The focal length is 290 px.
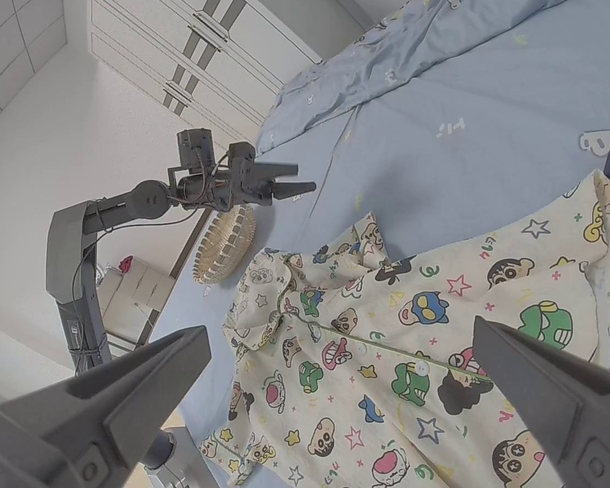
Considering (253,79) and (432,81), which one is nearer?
(432,81)

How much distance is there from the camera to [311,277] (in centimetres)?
49.2

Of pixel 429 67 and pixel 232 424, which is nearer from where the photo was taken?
pixel 232 424

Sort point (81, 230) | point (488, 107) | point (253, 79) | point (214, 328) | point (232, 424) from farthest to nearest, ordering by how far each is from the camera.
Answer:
point (253, 79)
point (214, 328)
point (232, 424)
point (81, 230)
point (488, 107)

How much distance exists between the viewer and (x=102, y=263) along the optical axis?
2.879 meters

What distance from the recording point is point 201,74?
1.642 metres

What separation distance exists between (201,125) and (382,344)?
8.031 ft

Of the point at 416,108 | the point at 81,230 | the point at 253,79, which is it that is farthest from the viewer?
the point at 253,79

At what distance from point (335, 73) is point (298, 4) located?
2.381 ft

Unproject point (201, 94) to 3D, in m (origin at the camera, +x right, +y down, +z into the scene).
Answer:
(-0.779, -1.052, 1.846)

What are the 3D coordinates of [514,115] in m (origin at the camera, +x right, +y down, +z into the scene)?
(0.281, -0.162, 0.296)

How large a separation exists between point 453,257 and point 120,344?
12.507ft

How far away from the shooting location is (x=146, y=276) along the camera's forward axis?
121.03 inches

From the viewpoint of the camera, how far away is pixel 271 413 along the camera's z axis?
405 mm

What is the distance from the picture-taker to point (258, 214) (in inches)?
34.05

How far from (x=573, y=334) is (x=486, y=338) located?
0.585ft

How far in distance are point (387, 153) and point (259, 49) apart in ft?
4.086

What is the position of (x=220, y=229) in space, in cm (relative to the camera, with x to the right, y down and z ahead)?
(-28.2, -4.3, 94.3)

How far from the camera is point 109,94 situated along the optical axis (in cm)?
215.6

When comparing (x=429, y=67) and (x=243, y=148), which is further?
(x=429, y=67)

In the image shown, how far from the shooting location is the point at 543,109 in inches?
10.29

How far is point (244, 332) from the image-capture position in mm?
522

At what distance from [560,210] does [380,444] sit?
11.56 inches
